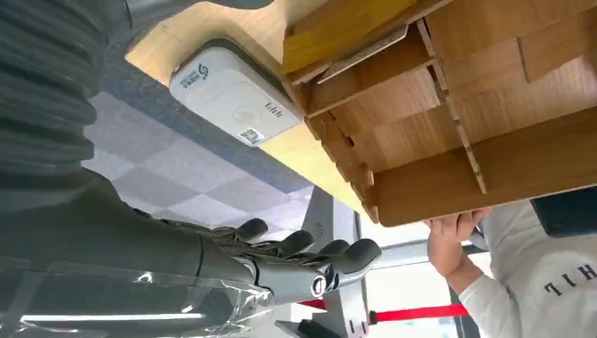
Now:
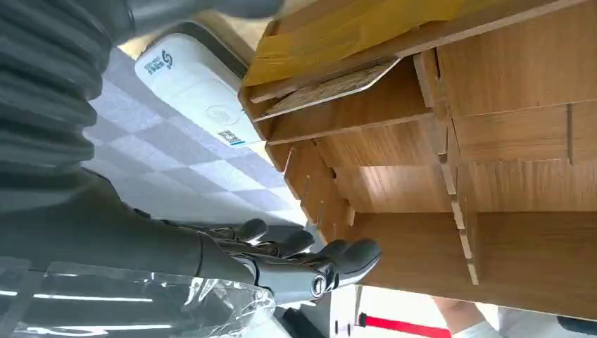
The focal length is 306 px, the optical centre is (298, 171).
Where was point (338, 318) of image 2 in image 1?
[351, 318]
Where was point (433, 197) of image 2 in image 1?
[435, 141]
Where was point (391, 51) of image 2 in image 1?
[400, 21]
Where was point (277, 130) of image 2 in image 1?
[312, 104]
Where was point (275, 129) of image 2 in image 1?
[311, 104]
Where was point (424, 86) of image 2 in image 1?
[426, 40]
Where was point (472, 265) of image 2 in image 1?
[480, 176]
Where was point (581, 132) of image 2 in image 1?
[529, 57]
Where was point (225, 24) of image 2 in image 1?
[247, 36]
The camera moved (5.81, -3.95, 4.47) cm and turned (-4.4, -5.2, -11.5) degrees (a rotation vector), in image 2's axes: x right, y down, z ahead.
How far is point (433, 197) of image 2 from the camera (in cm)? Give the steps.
Same point in image 1: (435, 141)
Lens distortion: small
Without the rotation = (435, 141) rotated by (4.4, 5.2, 11.5) degrees = (477, 148)
Shift in y = 148 − 197 = -49 px
Pixels from centre = 148 − 171 = -23 px
Depth = (focal length × move down − pixels from centre × move ahead) / shift = (306 × (-3.95) − (-23) × 4.47) / (-49) = (-1208.7 − (-102.81)) / (-49) = -1105.89 / (-49) = 22.6 cm
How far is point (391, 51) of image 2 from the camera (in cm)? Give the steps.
Same point in image 1: (400, 21)
Lens distortion: small
Without the rotation = (400, 21) rotated by (4.4, 5.2, 11.5) degrees = (470, 12)
Shift in x = 470 − 391 = 79 px
Pixels from centre = 470 − 298 = 172 px
Depth = (focal length × move right − pixels from centre × move ahead) / shift = (306 × 5.81 − 172 × 4.47) / 79 = (1777.86 − 768.84) / 79 = 1009.02 / 79 = 12.8 cm
